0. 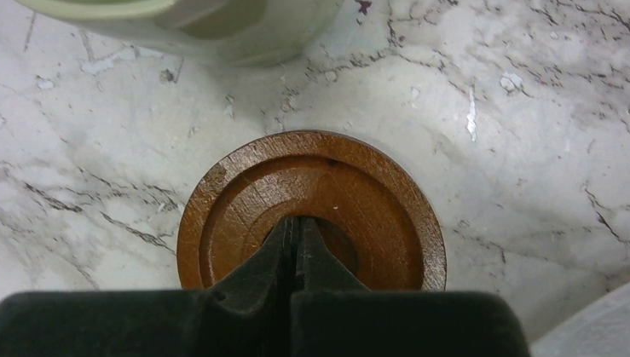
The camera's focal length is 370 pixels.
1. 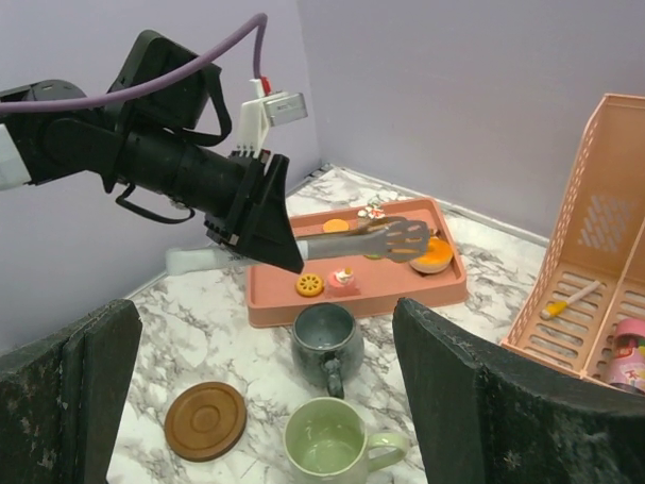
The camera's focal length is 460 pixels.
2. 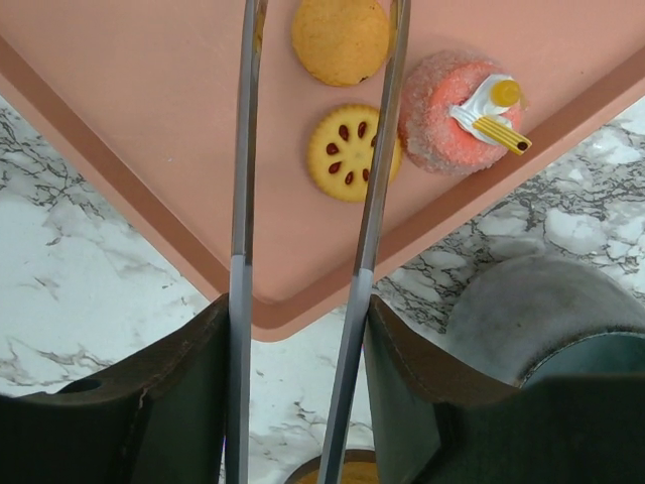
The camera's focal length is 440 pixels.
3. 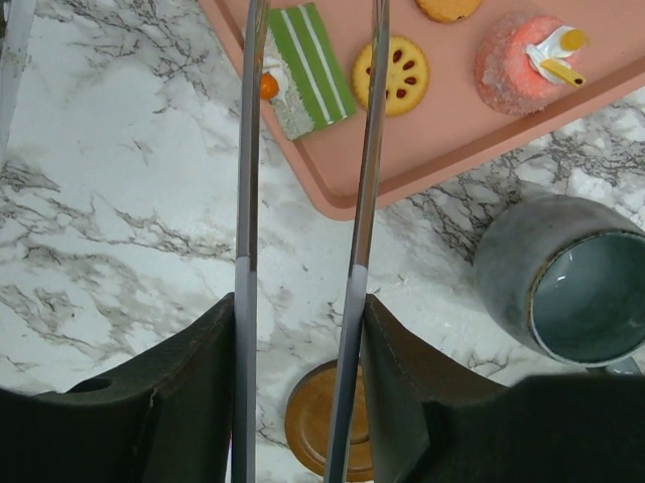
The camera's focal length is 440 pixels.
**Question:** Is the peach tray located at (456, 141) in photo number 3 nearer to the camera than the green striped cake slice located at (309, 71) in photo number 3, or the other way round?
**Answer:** The green striped cake slice

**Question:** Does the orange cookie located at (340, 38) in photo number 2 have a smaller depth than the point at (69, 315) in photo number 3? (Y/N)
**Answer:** Y

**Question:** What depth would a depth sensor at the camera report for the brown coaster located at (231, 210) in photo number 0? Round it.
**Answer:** About 15 cm

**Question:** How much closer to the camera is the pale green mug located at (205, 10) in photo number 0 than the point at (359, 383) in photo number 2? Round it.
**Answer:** 21 cm

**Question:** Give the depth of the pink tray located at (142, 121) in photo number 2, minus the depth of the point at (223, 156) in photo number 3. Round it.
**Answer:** -8 cm

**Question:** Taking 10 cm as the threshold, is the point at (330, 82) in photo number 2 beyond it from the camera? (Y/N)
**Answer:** Y

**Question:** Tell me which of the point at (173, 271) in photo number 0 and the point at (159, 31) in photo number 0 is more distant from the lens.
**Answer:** The point at (173, 271) in photo number 0

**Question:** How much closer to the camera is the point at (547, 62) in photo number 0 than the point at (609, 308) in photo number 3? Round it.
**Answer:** 14 cm

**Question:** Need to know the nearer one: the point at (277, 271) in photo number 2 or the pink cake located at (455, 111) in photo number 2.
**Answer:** The pink cake located at (455, 111) in photo number 2

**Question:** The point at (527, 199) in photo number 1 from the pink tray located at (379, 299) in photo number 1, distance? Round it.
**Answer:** About 31 cm

